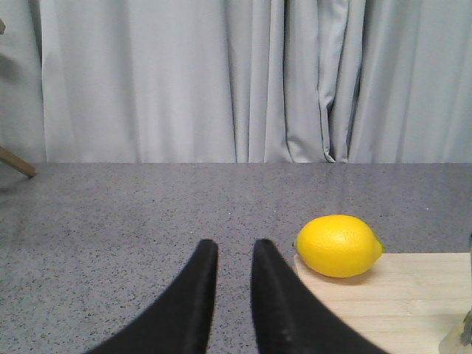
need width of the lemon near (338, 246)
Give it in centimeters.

7.7 cm

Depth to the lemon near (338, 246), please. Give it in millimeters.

377 mm

